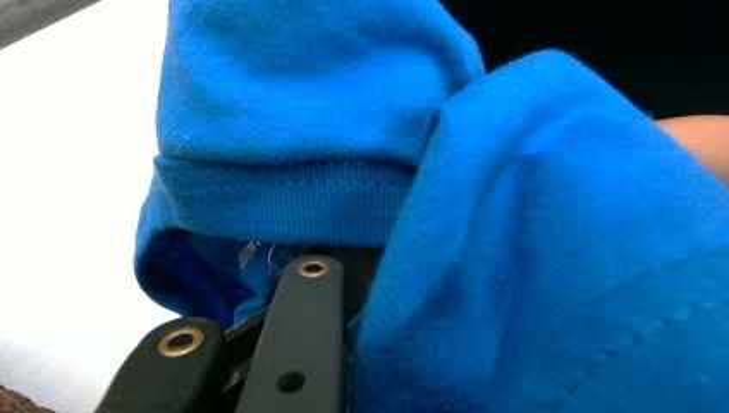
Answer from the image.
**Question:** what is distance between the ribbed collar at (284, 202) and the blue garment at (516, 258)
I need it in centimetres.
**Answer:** 5.3

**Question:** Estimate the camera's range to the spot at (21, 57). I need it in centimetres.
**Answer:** 37.5

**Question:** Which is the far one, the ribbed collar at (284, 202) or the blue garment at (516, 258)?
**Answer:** ribbed collar

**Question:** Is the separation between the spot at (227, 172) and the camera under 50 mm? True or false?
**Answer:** False.

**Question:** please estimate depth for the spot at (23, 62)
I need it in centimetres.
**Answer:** 37.3

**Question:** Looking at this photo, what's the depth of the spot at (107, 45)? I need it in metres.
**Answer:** 0.411

